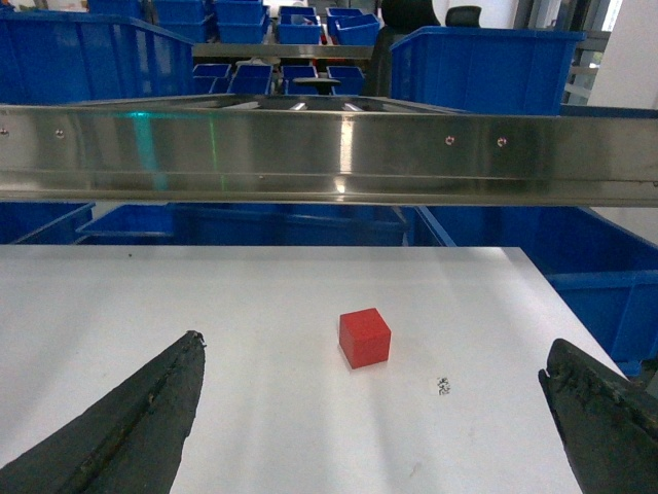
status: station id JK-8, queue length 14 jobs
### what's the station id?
JK-8

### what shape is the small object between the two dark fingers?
roughly a cube

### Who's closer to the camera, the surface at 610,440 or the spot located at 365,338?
the surface at 610,440

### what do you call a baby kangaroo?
a joey

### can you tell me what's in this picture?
a small red block sits on a white surface between two dark gripper fingers, with a metal frame and lots of blue bins behind it.

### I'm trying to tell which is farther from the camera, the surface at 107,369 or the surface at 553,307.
the surface at 553,307

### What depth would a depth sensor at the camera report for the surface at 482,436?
about 0.31 m

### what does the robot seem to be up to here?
it looks like it's getting ready to pick up a small red block.

